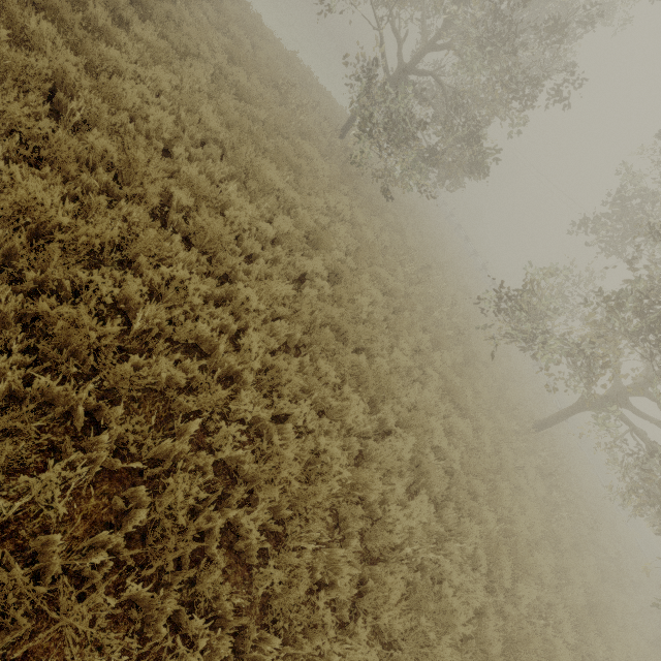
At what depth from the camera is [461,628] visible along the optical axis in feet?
14.6

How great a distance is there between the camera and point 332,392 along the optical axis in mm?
5559

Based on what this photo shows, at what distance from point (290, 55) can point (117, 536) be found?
68.5ft

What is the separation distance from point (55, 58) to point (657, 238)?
12.7 m

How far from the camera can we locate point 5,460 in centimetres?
248

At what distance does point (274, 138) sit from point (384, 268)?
507cm

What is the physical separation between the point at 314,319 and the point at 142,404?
3.59 meters

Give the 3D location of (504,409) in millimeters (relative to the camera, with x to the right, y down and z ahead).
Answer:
(6302, 2861, 11969)

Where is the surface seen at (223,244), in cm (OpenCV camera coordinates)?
(-170, -137, 524)

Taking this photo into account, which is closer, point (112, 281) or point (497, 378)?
point (112, 281)

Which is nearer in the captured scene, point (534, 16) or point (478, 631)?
point (478, 631)

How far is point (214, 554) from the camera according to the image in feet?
10.4

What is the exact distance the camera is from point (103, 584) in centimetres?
255

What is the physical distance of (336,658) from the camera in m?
3.26

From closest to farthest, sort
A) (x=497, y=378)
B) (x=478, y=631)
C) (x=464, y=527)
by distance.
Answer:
1. (x=478, y=631)
2. (x=464, y=527)
3. (x=497, y=378)

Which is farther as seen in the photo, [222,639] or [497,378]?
[497,378]

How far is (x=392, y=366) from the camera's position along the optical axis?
768 centimetres

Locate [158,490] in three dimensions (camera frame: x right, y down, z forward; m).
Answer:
(-1.67, 1.55, 3.21)

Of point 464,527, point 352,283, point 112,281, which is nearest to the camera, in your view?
point 112,281

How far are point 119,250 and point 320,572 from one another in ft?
15.6

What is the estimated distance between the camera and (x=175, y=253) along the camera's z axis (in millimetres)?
4566
